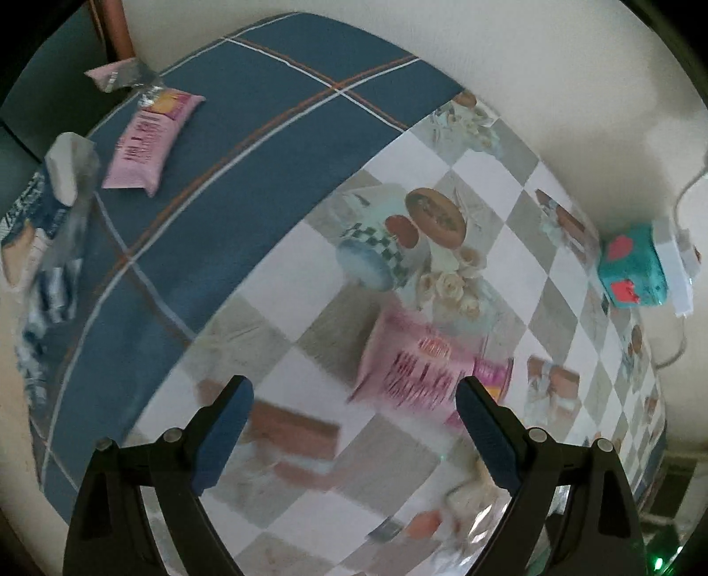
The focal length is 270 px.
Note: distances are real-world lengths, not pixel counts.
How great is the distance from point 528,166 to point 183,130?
1.095 ft

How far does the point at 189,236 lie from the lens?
0.151 metres

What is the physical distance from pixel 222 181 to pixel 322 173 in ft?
0.234

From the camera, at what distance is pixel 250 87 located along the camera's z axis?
0.174m

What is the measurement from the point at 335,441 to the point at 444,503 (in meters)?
0.105

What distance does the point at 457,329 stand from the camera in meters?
0.176

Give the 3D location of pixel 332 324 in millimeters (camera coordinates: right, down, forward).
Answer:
(-12, 12, 161)

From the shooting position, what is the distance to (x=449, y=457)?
0.163m

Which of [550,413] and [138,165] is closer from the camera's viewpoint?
[138,165]

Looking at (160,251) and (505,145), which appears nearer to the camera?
(160,251)

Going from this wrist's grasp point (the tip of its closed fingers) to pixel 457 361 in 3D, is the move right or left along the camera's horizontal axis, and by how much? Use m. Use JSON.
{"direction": "right", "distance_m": 0.056}

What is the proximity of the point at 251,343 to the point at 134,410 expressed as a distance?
4.00 inches

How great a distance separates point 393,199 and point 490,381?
0.445 ft

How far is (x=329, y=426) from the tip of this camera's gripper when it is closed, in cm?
4.6

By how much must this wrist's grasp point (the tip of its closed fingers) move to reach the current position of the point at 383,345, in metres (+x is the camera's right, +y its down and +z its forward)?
(0.016, -0.014, 0.009)

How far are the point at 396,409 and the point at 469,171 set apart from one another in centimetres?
19.8

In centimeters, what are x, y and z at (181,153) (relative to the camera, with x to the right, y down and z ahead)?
(-13.3, -11.8, 15.6)

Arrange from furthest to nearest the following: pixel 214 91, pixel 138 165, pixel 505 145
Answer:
1. pixel 505 145
2. pixel 214 91
3. pixel 138 165

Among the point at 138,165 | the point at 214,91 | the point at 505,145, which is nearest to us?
the point at 138,165

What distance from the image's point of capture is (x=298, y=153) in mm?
173

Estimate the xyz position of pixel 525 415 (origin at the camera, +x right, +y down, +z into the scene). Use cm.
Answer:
(14.3, 9.2, 17.9)

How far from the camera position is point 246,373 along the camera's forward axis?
5.82 inches

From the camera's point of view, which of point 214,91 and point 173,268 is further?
point 214,91

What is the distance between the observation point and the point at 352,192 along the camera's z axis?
175 mm

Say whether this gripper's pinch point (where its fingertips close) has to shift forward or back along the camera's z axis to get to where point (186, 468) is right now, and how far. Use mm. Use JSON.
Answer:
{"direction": "back", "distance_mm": 76}

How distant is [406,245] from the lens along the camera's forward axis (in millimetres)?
177

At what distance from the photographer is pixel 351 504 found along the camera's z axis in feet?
0.482
